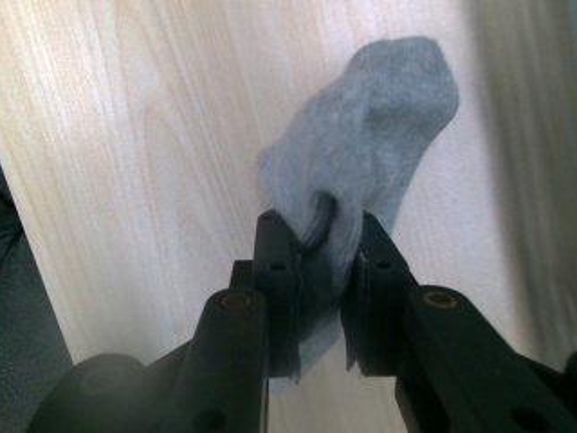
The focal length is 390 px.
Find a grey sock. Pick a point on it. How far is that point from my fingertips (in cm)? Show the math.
Where the fingertips would meet: at (309, 246), depth ≈ 11.2 cm
Grey sock: at (336, 166), depth ≈ 9.1 cm
Ahead = object depth - fingertip depth = 9.1 - 11.2 = -2.1 cm
Right of the fingertips ≈ 0.5 cm
Down from the fingertips ≈ -2.0 cm
Distance = sqrt(ahead^2 + right^2 + down^2) = sqrt((-2.1)^2 + 0.5^2 + (-2.0)^2) = 2.9 cm
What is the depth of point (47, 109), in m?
0.151
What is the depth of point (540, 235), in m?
0.137
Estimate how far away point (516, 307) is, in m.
0.142
